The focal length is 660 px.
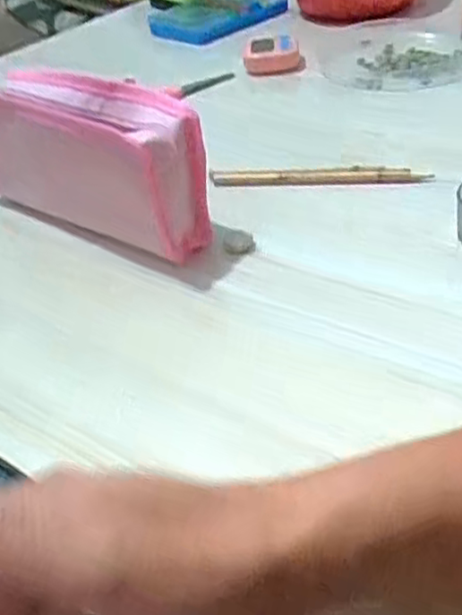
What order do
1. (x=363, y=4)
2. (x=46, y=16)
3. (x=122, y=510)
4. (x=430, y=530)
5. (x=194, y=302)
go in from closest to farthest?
(x=122, y=510) → (x=430, y=530) → (x=194, y=302) → (x=363, y=4) → (x=46, y=16)

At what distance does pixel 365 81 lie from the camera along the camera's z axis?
0.638m

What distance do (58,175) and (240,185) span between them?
0.133 metres

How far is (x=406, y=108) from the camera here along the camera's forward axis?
1.893ft

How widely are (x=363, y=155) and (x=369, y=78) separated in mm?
144

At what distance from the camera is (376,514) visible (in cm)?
19.0

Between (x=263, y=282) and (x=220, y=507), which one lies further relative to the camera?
(x=263, y=282)

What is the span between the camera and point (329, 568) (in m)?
0.185

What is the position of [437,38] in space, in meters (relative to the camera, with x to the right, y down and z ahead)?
(0.211, -0.273, 0.687)

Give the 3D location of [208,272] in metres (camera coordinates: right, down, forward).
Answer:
(-0.014, -0.022, 0.419)

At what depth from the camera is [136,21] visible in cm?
85.8

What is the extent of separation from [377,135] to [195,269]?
0.716ft

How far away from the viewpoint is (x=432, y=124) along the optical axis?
542 mm

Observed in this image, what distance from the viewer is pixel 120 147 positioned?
1.280ft

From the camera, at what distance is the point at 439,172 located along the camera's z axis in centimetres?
49.1

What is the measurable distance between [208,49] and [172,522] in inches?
28.21

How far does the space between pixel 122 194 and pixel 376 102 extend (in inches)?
11.34

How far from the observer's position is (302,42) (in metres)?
0.728

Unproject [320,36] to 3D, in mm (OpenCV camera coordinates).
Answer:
(101, -305, 763)

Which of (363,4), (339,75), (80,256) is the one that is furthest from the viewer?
(363,4)

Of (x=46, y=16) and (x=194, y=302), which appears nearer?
(x=194, y=302)

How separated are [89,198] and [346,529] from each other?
12.68 inches

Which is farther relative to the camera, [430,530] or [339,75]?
[339,75]
